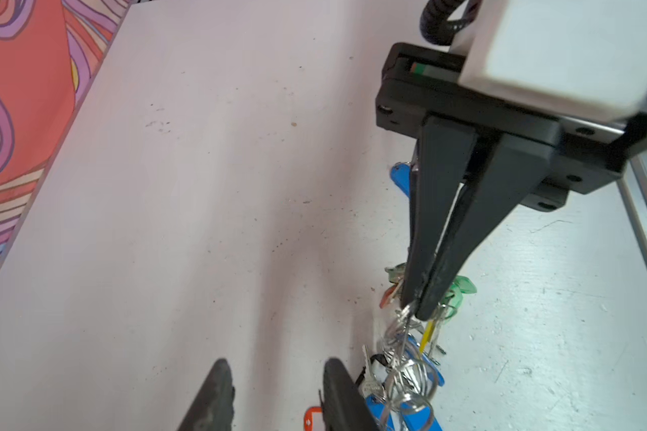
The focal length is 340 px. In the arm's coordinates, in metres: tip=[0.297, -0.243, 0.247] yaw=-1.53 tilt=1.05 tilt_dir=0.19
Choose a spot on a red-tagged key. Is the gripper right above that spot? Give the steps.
Red-tagged key: at (313, 421)
Going straight down, the gripper lands at: (348, 406)
Gap right in the picture ≈ -0.030 m
Gap up in the picture ≈ -0.010 m
Picture right, in the arm's axes = (cos(yaw), sin(yaw)) = (cos(-1.53), sin(-1.53)) = (0.041, -0.999)
Picture up, in the arm's axes = (-sin(yaw), cos(yaw)) = (0.999, 0.041)
Move = gap right · picture right + gap up · picture up = -0.030 · (0.041, -0.999) + (-0.010) · (0.999, 0.041) = (-0.011, 0.030) m
Goal = tip + move = (0.297, -0.243) + (-0.011, 0.030) = (0.286, -0.213) m
Distance to move = √((-0.011)² + 0.030²) = 0.032 m
Lined up (within 0.02 m)? 0.032 ≥ 0.02, so no
